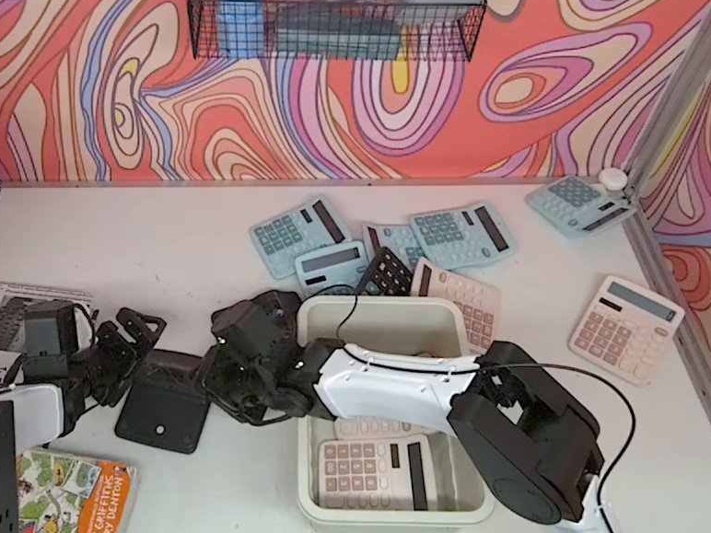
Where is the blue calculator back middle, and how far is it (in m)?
(451, 237), 1.114 m
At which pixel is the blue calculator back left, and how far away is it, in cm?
(283, 238), 113.1 cm
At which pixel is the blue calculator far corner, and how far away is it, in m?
(572, 204), 1.170 m
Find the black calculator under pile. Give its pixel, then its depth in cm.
(390, 273), 102.4 cm
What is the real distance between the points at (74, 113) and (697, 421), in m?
1.07
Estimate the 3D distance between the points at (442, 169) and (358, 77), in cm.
25.5
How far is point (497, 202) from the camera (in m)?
1.19
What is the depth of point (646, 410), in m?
0.96
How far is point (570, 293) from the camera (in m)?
1.07
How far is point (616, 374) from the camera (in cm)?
98.4
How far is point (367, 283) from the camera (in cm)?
99.1
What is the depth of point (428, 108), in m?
1.16
